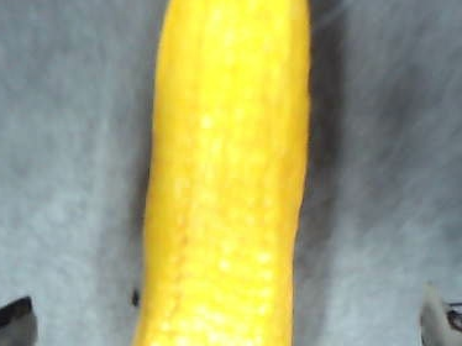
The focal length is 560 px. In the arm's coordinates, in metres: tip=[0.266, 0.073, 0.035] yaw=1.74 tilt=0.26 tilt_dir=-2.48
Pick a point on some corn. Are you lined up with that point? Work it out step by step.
Corn: pixel (219, 220)
Spot straight below the gripper: (234, 313)
Offset right in the picture ≈ -0.004 m
Offset up in the picture ≈ 0.023 m
Picture right, in the arm's axes = (cos(yaw), sin(yaw)) = (cos(1.74), sin(1.74)) = (-0.168, 0.986)
Picture up, in the arm's axes = (-sin(yaw), cos(yaw)) = (-0.986, -0.168)
Move = offset right × picture right + offset up × picture up = -0.004 × (-0.168, 0.986) + 0.023 × (-0.986, -0.168) = (-0.022, -0.008) m
Target = tip + move = (0.266, 0.073) + (-0.022, -0.008) = (0.244, 0.065) m
Distance to move = √((-0.022)² + (-0.008)²) = 0.023 m
Lined up (within 0.02 m)? 0.023 ≥ 0.02, so no
